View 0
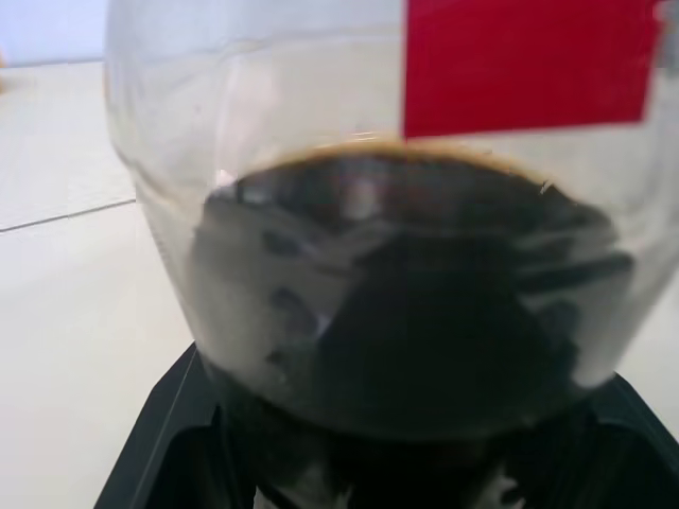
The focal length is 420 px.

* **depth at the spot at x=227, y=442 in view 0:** 3 in
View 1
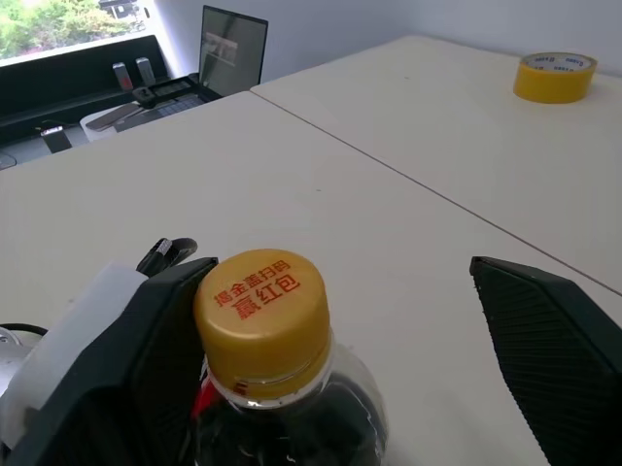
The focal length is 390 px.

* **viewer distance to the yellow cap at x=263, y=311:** 3 in
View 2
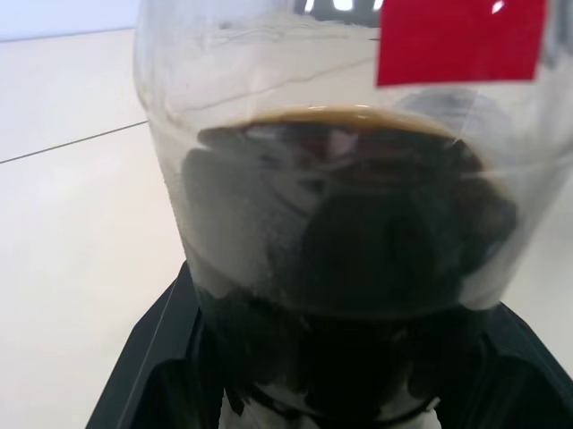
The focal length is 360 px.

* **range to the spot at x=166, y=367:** 2 in
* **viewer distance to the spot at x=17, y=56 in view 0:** 20 in
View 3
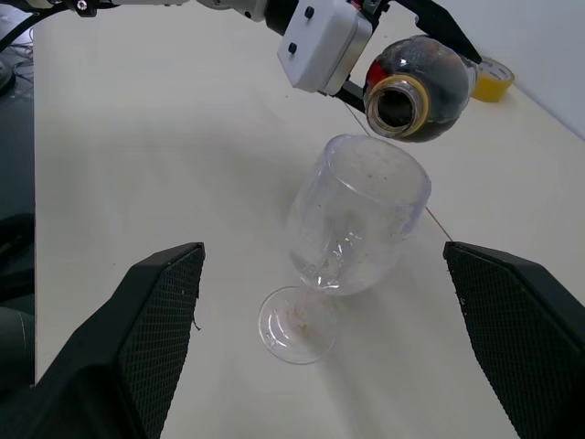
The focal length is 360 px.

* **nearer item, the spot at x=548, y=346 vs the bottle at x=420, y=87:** the spot at x=548, y=346
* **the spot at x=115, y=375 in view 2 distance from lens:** 2 in
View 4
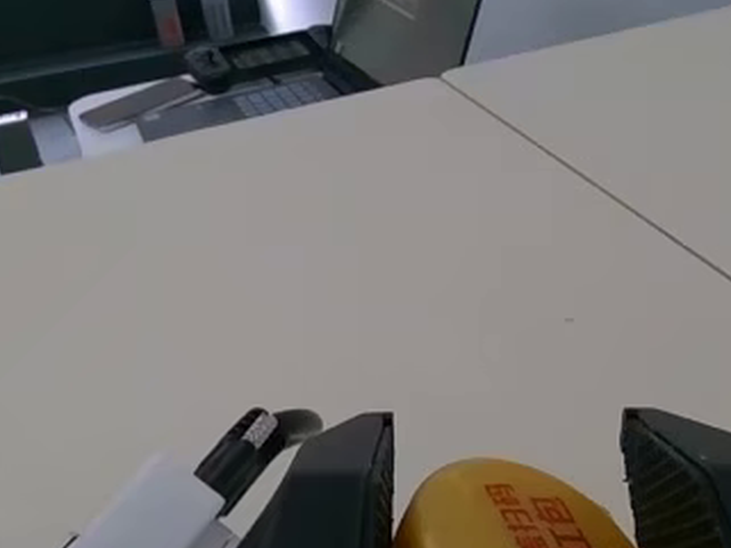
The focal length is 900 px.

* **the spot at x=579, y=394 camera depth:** 14 in
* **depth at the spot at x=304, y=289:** 18 in
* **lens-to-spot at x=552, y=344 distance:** 16 in
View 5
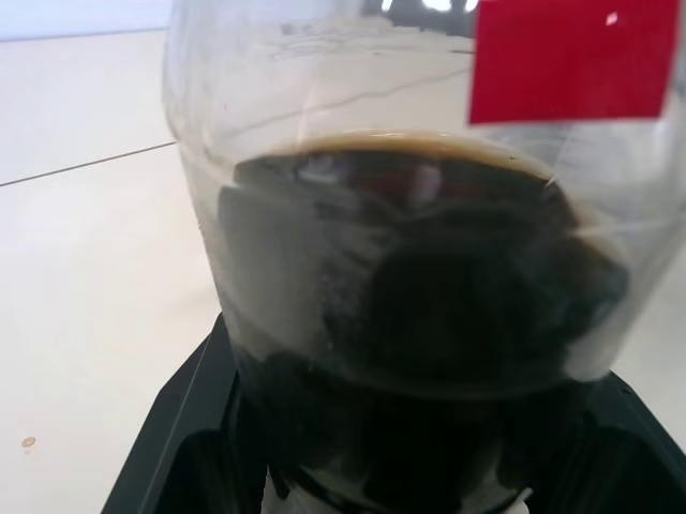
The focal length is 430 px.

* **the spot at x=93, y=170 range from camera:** 9 in
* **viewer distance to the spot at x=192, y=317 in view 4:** 18 in
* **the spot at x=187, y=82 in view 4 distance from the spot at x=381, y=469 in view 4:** 42 in
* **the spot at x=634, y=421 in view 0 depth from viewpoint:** 3 in
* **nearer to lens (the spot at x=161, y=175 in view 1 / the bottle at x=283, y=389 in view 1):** the bottle at x=283, y=389 in view 1
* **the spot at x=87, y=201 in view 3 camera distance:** 13 in
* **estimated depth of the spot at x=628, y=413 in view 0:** 3 in
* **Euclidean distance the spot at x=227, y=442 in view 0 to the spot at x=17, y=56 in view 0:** 25 in
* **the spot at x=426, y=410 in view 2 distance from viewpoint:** 3 in
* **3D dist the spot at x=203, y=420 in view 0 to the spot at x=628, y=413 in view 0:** 3 in
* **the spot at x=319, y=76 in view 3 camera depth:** 8 in
